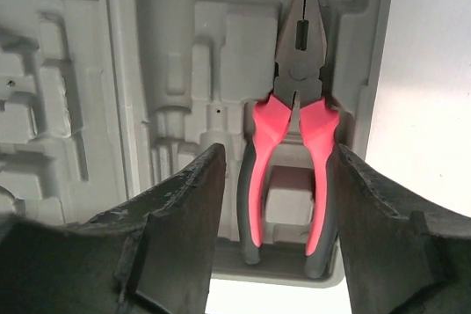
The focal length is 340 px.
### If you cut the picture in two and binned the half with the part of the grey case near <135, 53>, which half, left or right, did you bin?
left

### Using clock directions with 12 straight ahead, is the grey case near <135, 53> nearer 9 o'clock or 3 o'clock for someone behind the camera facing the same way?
9 o'clock

